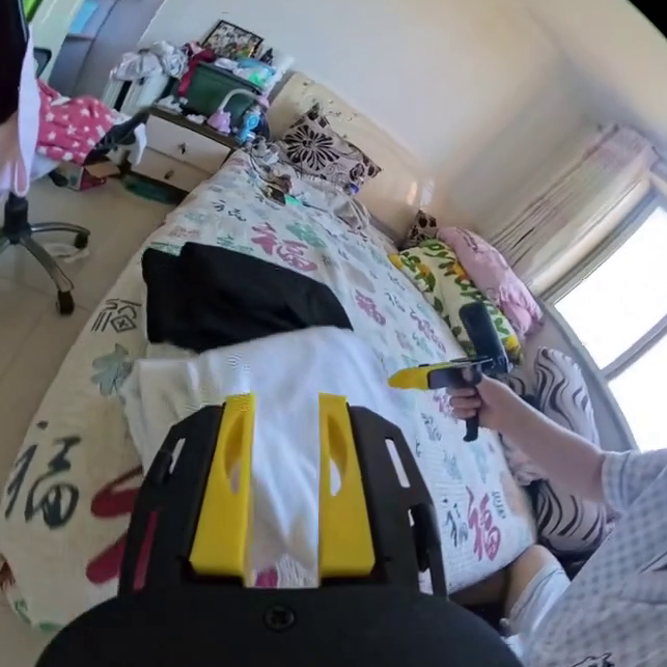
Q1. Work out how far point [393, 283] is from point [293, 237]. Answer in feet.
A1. 1.7 feet

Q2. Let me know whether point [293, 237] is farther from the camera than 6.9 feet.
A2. no

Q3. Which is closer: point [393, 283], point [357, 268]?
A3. point [357, 268]

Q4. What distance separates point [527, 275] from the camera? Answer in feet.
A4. 5.8 feet

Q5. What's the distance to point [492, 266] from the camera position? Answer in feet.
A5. 5.1 feet

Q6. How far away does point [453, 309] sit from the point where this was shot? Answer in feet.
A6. 4.8 feet

